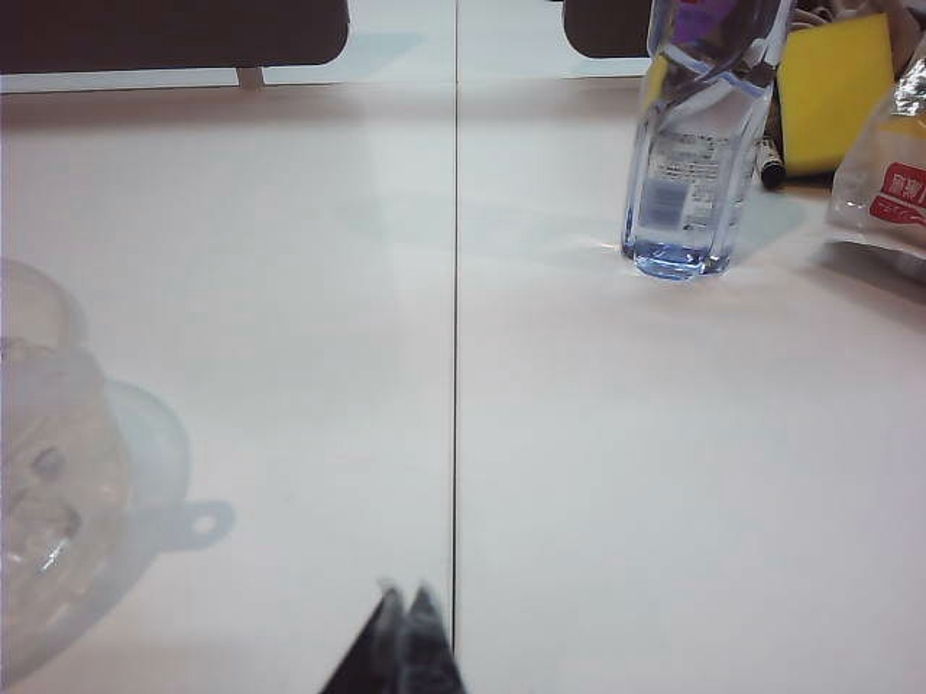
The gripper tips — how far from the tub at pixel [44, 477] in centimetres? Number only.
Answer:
17.2
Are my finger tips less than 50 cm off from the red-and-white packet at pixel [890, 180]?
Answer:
Yep.
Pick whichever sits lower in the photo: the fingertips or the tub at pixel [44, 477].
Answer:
The fingertips.
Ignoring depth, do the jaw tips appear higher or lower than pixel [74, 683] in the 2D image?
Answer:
Higher.
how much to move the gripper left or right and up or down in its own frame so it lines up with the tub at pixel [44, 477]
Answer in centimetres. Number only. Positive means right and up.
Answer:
[-12.9, -6.5]
